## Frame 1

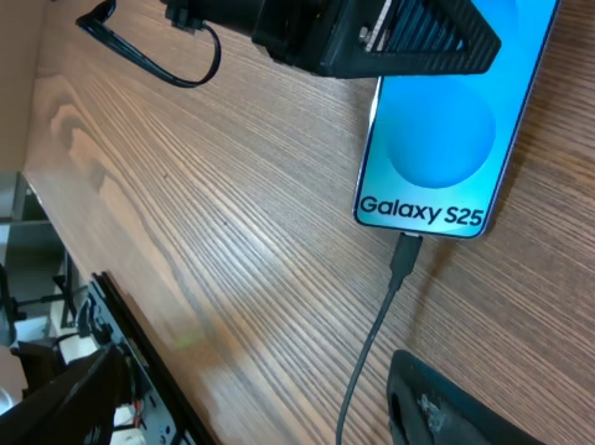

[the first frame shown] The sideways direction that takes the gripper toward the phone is right.
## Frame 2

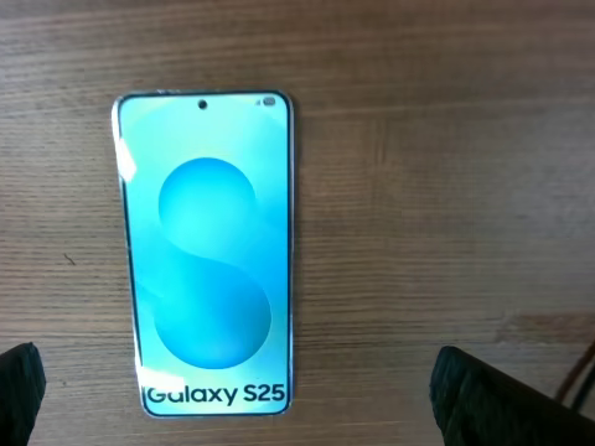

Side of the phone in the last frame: left.
